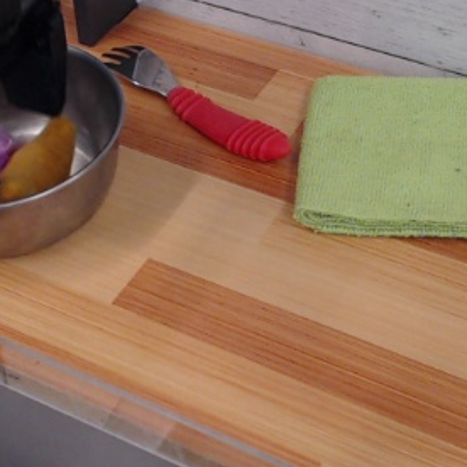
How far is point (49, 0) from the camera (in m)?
0.47
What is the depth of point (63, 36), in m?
0.46
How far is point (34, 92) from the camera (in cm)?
47.8
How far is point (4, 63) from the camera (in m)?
0.44
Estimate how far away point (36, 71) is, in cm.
46.9
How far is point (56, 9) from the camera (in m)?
0.46
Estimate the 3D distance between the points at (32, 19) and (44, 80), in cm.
3.0
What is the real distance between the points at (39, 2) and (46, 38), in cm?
1.6
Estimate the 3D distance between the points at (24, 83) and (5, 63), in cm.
3.7
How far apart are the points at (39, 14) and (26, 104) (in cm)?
5.1
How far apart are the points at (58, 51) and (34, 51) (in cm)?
1.0
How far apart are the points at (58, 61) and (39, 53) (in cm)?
0.9
